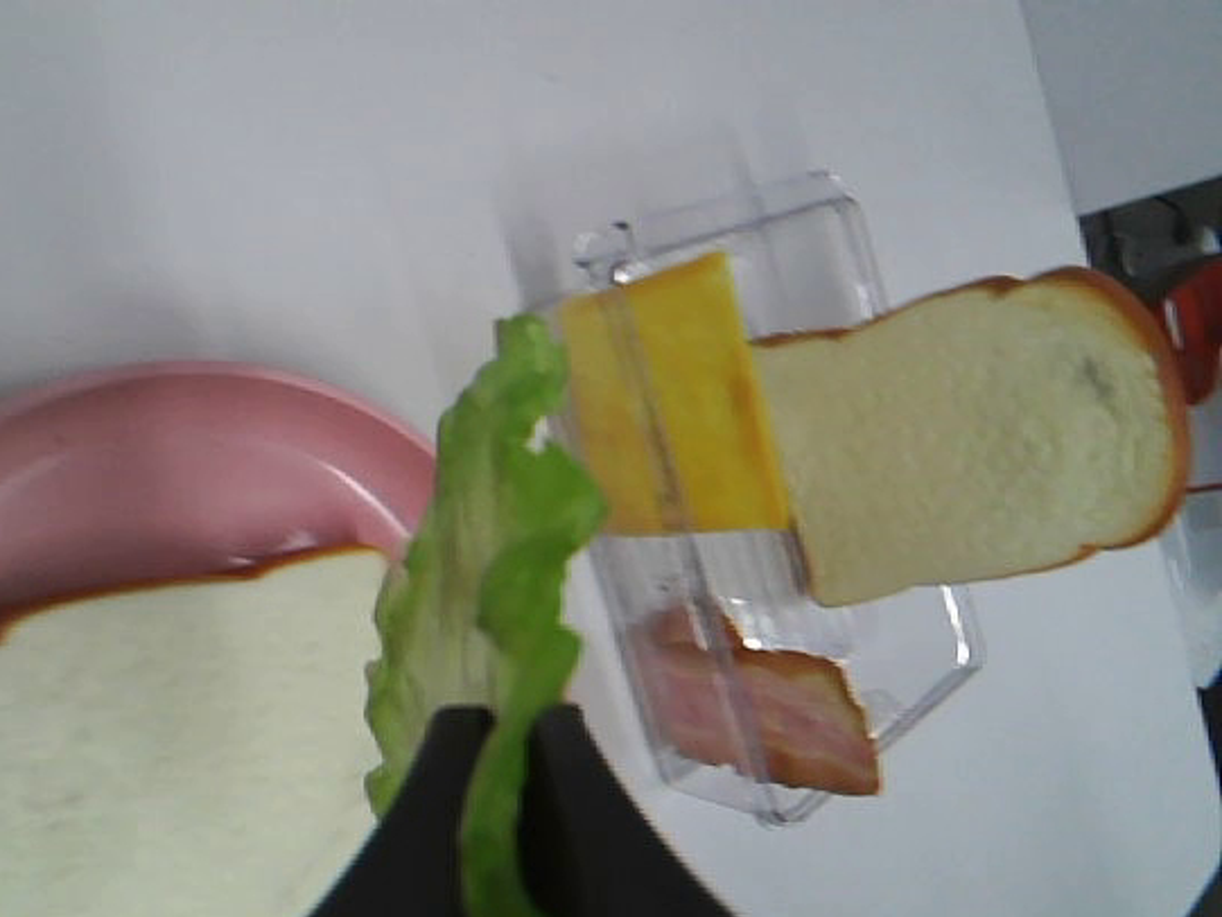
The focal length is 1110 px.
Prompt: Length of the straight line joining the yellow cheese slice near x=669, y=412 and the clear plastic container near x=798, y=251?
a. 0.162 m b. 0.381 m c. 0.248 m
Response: a

